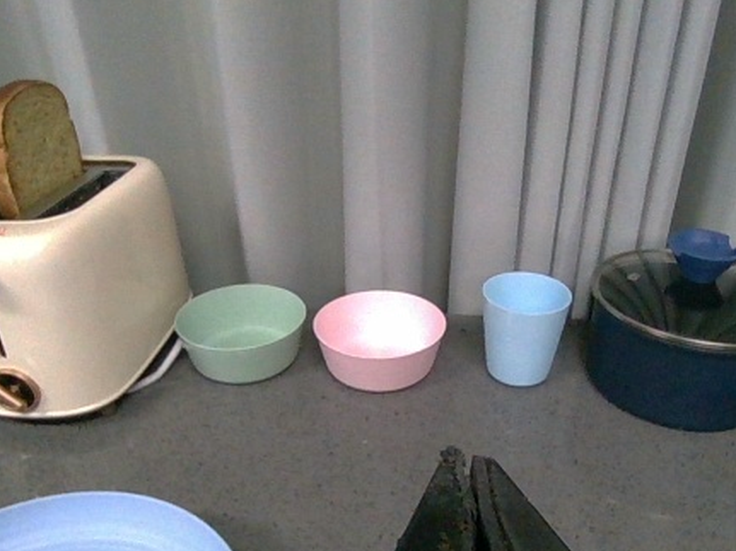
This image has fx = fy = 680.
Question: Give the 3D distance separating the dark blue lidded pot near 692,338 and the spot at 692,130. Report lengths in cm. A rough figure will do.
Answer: 23

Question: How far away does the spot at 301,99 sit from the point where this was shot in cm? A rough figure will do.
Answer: 65

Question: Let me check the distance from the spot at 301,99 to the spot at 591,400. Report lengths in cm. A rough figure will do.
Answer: 38

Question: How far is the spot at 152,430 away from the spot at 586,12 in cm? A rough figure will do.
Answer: 48

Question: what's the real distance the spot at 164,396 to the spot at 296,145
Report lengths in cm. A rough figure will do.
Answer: 26

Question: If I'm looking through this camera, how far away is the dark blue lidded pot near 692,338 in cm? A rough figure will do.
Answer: 50

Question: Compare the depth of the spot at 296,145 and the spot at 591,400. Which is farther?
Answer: spot at 296,145

